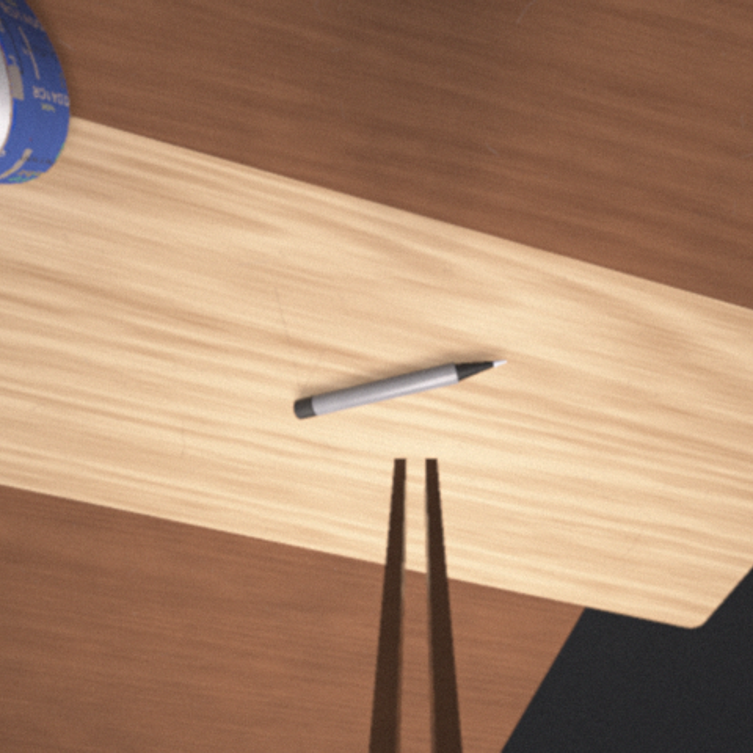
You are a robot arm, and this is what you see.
What's the left-right separation from the fingertips to the point at (267, 400)? In cm, please. Round it.
Left: 9 cm

How far do you have to raise or lower the gripper, in its own frame, to point straight at the point at (91, 596)? In cm, please. Round it.
Down: 21 cm

You're trying to reach the marker at (389, 388). Move left or right?
Left

How far sideways must you move the gripper to be aligned with the point at (91, 596)? In cm, please. Round it.
Left: 26 cm

